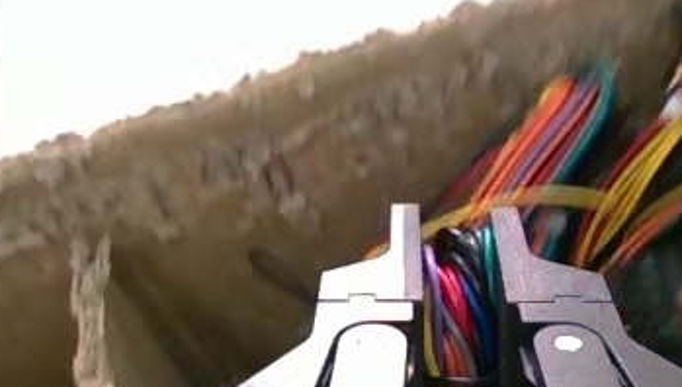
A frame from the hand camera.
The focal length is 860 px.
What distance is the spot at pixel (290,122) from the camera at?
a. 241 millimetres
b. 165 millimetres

a.

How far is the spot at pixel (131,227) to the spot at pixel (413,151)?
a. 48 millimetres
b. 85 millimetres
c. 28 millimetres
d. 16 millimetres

b.

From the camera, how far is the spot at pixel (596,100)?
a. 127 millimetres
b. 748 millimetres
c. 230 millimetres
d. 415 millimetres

c.

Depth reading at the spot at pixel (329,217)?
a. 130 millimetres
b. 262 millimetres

b.

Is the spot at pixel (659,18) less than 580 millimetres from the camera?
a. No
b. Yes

b.

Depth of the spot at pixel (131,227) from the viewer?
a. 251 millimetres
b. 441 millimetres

a.

